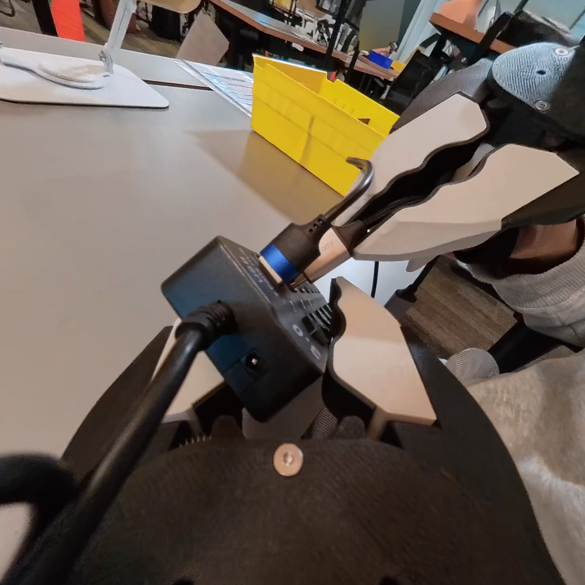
Quick check: how far is the black USB hub near (x=241, y=303) from the beige table near (x=127, y=206), in inches? Leave out the unit.
9.6

Please determine whether the yellow bin near (x=317, y=126) is closer to the camera than pixel (x=425, y=230). (Y/N)
N

Under 5.6 inches from the camera, the beige table near (x=127, y=206)? (Y/N)
N

Estimate the camera's range to the silver USB plug near (x=329, y=257). In inches, please. Leave out the unit.
4.1

depth of the black USB hub near (x=241, y=303)
In inches, please. Leave out the unit.
2.9

How far apart are the silver USB plug near (x=329, y=257) and the yellow bin near (x=317, y=126) in real space, point to point, in inches? Leave out the unit.
14.4

How far away does pixel (x=221, y=55) sit from the point where this was shot, in inches? Leave out the unit.
82.6

